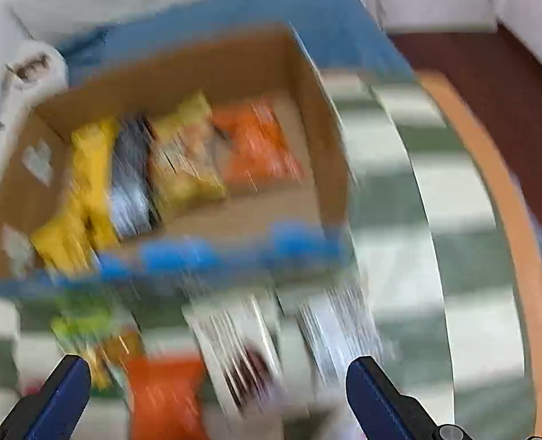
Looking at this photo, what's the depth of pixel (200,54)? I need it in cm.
36.2 cm
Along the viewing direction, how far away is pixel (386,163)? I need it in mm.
370 mm
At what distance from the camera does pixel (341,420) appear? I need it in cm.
25.9 cm
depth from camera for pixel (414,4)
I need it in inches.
63.5 in
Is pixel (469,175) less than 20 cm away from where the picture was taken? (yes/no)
no
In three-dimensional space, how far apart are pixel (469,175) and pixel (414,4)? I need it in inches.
72.4 in
